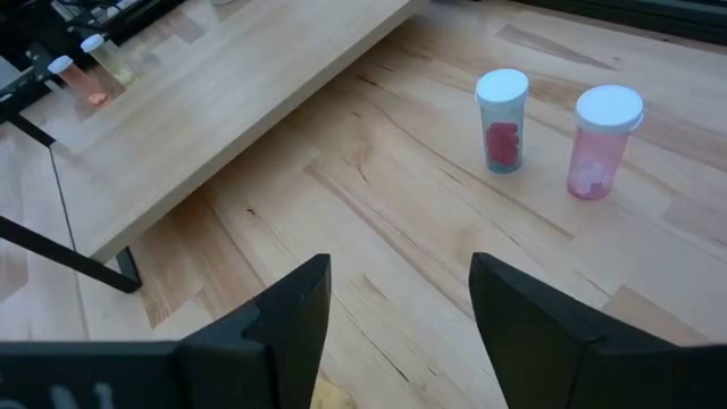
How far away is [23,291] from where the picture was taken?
31.9 cm

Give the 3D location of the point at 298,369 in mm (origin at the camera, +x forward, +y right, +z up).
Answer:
(74, -14, -33)

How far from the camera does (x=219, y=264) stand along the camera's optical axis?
26.9cm

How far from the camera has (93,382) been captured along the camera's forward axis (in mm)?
36

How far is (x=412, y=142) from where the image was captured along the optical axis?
0.918 ft

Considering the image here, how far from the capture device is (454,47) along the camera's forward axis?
1.081 feet

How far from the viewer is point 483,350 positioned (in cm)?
18.7

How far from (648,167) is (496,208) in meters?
0.089

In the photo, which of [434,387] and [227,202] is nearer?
[434,387]

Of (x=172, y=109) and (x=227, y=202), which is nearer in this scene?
(x=227, y=202)

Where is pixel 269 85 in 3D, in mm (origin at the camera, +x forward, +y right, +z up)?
(300, -81, 97)

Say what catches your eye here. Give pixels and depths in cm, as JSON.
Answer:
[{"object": "pink bottle", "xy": [601, 139], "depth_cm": 17.3}]

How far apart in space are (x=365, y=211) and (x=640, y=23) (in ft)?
0.820

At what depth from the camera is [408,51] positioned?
0.346 metres

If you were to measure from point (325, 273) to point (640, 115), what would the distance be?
6.39 inches

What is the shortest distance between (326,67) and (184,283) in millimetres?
196

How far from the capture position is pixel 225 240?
281mm

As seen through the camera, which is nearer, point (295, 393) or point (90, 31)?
point (295, 393)
